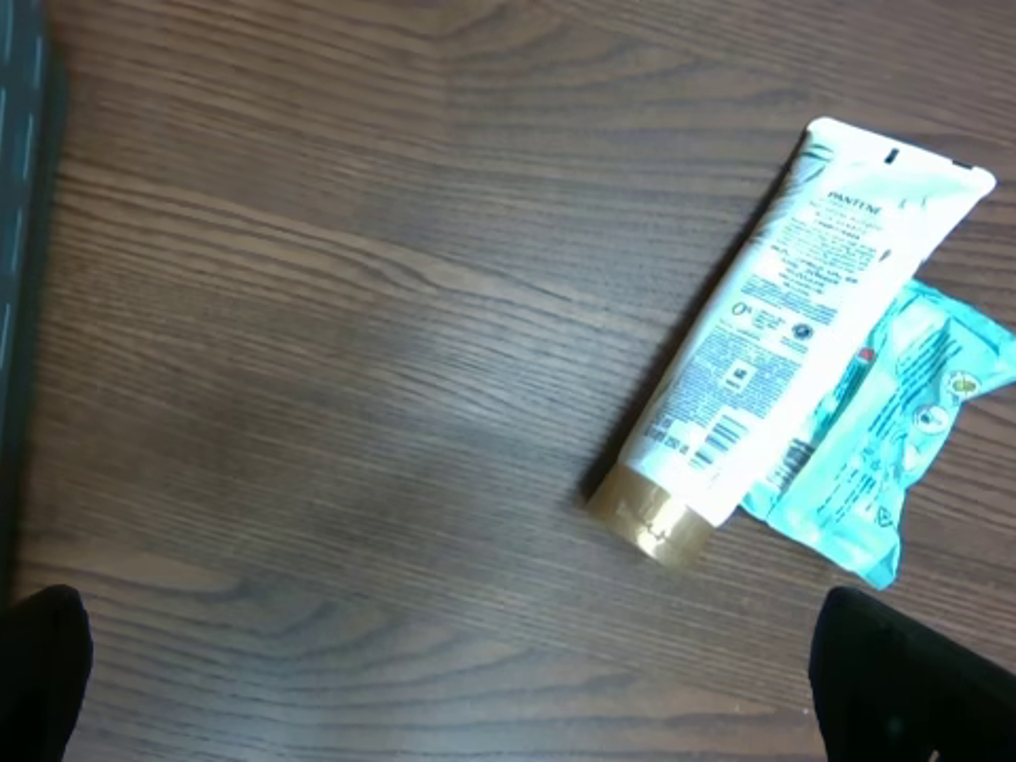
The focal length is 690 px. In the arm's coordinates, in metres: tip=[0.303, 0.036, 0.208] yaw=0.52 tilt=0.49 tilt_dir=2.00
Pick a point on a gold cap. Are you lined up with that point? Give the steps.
Gold cap: pixel (636, 506)
Going straight down, the gripper lands at: (412, 473)
Offset right in the picture: about 0.089 m
Offset up in the picture: about -0.010 m
Picture right, in the arm's axes = (cos(yaw), sin(yaw)) = (cos(0.52), sin(0.52)) = (0.868, 0.497)
Picture up, in the arm's axes = (-sin(yaw), cos(yaw)) = (-0.497, 0.868)
Move = offset right * picture right + offset up * picture up = 0.089 * (0.868, 0.497) + (-0.010) * (-0.497, 0.868) = (0.082, 0.036) m
Target = tip + move = (0.303, 0.036) + (0.082, 0.036) = (0.385, 0.072) m
Distance to move = sqrt(0.082^2 + 0.036^2) = 0.090 m
Lined up (within 0.02 m)? 0.090 >= 0.02, so no
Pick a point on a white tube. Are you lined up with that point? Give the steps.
White tube: pixel (875, 197)
Going straight down, the gripper lands at: (412, 473)
Offset right in the picture: about 0.193 m
Offset up in the picture: about 0.121 m
Picture right, in the arm's axes = (cos(yaw), sin(yaw)) = (cos(0.52), sin(0.52)) = (0.868, 0.497)
Picture up, in the arm's axes = (-sin(yaw), cos(yaw)) = (-0.497, 0.868)
Move = offset right * picture right + offset up * picture up = 0.193 * (0.868, 0.497) + 0.121 * (-0.497, 0.868) = (0.107, 0.201) m
Target = tip + move = (0.303, 0.036) + (0.107, 0.201) = (0.410, 0.237) m
Distance to move = sqrt(0.107^2 + 0.201^2) = 0.228 m
Lined up (within 0.02 m)? 0.228 >= 0.02, so no
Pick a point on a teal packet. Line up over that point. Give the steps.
Teal packet: pixel (940, 356)
Going straight down, the gripper lands at: (412, 473)
Offset right in the picture: about 0.216 m
Offset up in the picture: about 0.054 m
Picture right, in the arm's axes = (cos(yaw), sin(yaw)) = (cos(0.52), sin(0.52)) = (0.868, 0.497)
Picture up, in the arm's axes = (-sin(yaw), cos(yaw)) = (-0.497, 0.868)
Move = offset right * picture right + offset up * picture up = 0.216 * (0.868, 0.497) + 0.054 * (-0.497, 0.868) = (0.161, 0.154) m
Target = tip + move = (0.303, 0.036) + (0.161, 0.154) = (0.464, 0.190) m
Distance to move = sqrt(0.161^2 + 0.154^2) = 0.223 m
Lined up to begin with (within 0.02 m)? 0.223 >= 0.02, so no
